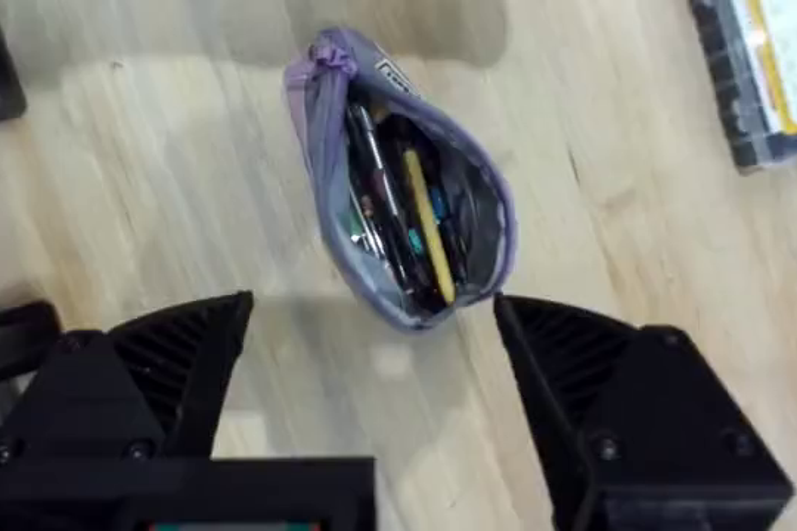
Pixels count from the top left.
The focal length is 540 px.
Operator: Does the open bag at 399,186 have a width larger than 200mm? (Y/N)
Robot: N
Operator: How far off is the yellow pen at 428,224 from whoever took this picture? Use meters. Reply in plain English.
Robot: The yellow pen at 428,224 lies at roughly 0.382m from the camera.
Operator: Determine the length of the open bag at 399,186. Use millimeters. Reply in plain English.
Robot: Judging from the image, the open bag at 399,186 is about 210mm long.
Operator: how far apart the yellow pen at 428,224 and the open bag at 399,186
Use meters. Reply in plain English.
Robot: The distance from the yellow pen at 428,224 to the open bag at 399,186 is 0.034m.
